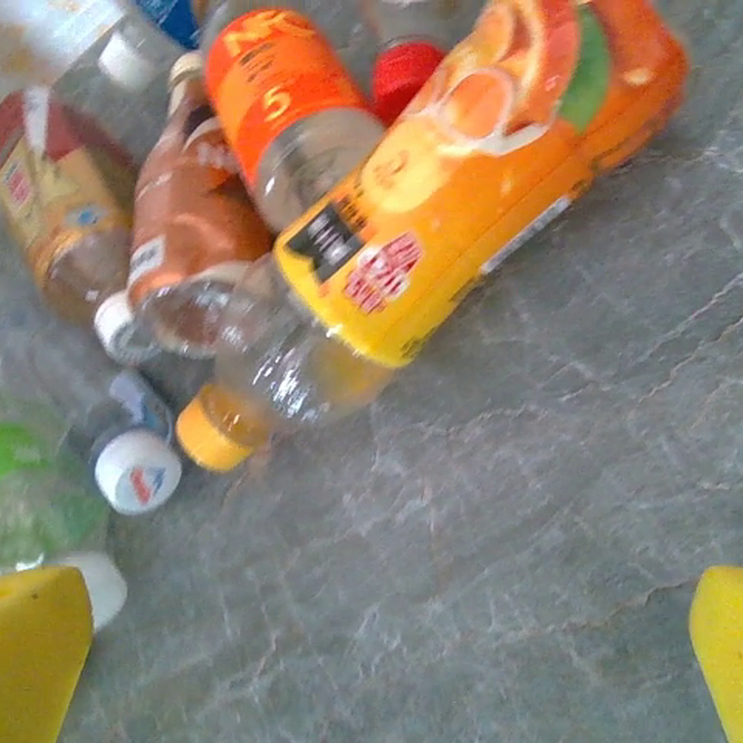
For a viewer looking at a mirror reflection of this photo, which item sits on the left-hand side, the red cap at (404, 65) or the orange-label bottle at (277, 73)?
The red cap.

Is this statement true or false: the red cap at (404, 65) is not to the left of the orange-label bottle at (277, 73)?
True.

